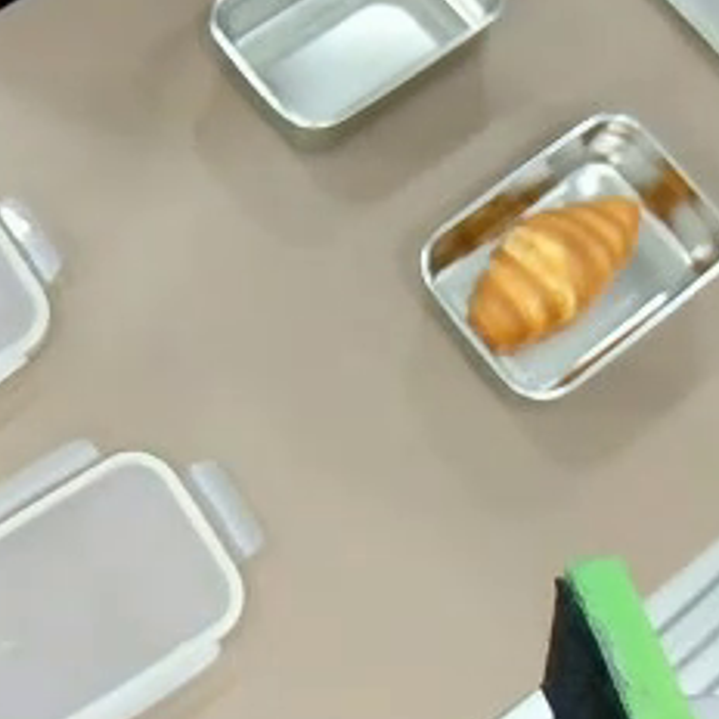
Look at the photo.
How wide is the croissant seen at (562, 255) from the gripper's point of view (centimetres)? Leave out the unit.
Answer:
7
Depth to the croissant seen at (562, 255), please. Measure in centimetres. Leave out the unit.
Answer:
67
